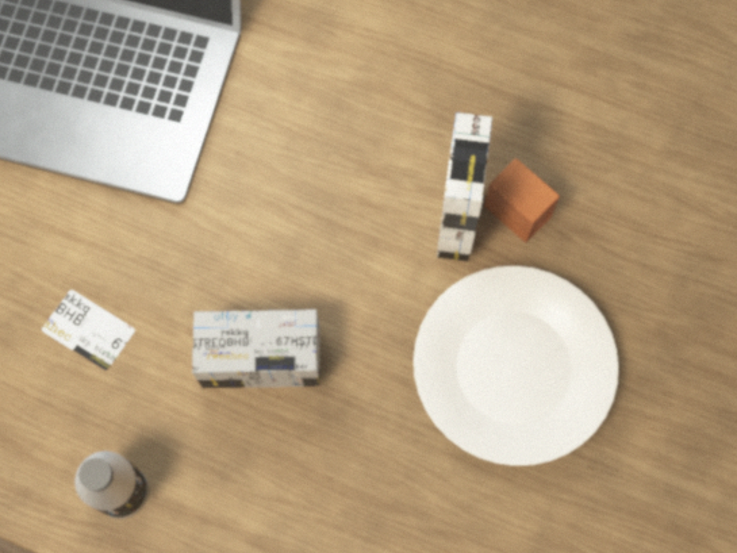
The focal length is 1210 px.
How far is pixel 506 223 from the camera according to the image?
1326mm

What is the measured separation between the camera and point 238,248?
132.7 centimetres

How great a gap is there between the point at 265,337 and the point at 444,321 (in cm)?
19.6

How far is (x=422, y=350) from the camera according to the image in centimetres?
127.0

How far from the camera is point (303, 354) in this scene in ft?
3.982

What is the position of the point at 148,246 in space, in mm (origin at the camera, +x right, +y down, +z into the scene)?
(-241, -33, 1328)

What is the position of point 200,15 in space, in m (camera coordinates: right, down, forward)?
(-0.191, -0.298, 1.385)

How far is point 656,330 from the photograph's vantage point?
4.250 feet

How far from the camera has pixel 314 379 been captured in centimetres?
124.6

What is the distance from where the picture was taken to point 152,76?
1.376 meters

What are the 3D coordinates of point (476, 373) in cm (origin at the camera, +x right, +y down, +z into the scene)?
(11.5, 10.3, 127.8)

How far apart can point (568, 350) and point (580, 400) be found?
5.6 centimetres

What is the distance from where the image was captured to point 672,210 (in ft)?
4.385

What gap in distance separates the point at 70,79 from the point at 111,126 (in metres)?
0.076

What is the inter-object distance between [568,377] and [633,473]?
4.68 inches

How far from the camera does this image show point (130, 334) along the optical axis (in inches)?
51.08
